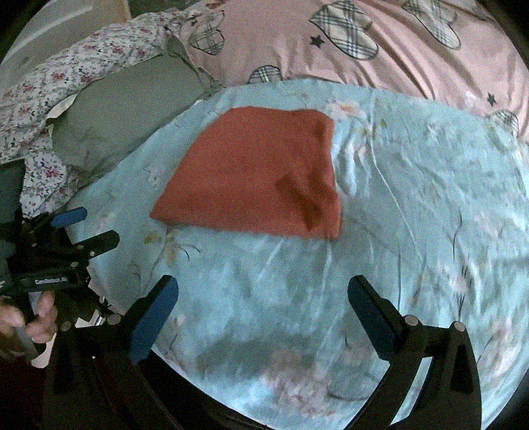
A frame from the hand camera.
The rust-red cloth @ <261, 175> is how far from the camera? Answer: 0.253 m
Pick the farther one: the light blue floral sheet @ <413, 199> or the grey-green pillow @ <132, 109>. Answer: the grey-green pillow
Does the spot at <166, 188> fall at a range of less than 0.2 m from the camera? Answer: no
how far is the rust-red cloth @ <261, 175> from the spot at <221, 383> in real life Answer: 0.232 m
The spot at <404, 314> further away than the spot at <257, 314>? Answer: no
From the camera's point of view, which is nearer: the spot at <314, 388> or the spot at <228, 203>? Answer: the spot at <314, 388>
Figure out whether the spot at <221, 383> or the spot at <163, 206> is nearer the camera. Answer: the spot at <221, 383>
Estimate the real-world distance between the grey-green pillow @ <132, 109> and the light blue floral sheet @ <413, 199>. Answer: 0.716 m
